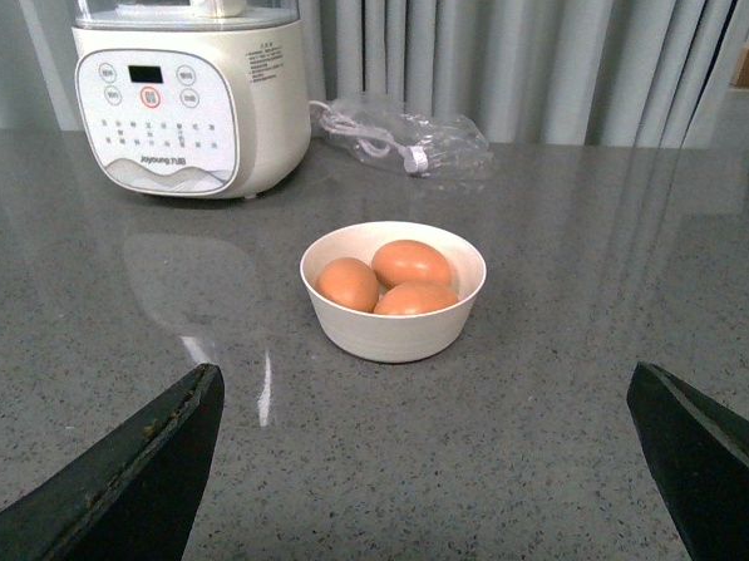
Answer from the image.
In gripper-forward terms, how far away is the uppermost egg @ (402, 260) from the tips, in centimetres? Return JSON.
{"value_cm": 22.3}
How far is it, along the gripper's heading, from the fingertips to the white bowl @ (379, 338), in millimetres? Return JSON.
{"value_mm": 152}
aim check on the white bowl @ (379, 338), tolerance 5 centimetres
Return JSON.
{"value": false}
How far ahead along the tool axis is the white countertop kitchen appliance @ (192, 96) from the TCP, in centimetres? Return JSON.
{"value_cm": 37.2}
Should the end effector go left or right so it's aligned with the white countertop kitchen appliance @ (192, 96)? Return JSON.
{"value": "left"}
